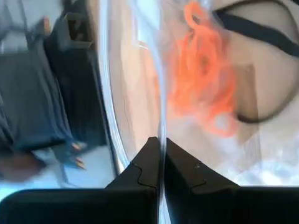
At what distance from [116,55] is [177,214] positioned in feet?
0.89

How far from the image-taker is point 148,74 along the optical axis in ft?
0.93

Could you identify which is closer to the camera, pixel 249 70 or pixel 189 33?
pixel 249 70

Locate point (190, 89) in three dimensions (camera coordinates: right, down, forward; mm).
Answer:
(50, -28, 248)

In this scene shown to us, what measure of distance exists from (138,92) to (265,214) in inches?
10.70

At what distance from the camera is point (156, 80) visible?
27.7cm

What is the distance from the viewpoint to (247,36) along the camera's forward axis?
198 millimetres

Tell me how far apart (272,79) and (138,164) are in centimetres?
18.0

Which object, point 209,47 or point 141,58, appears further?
point 141,58

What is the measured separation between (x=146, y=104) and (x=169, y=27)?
11.0 cm

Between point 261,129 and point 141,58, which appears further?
point 141,58

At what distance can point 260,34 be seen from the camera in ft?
0.63

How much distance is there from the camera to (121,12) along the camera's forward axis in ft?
0.91

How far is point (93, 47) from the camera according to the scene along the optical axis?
0.33 m

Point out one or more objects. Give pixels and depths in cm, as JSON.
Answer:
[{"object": "zip bag", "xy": [150, 74], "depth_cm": 28.0}]

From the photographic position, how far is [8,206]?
3.5 centimetres

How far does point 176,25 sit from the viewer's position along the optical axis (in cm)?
23.8

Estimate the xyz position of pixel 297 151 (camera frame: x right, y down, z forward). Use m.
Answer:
(0.143, 0.038, 0.199)
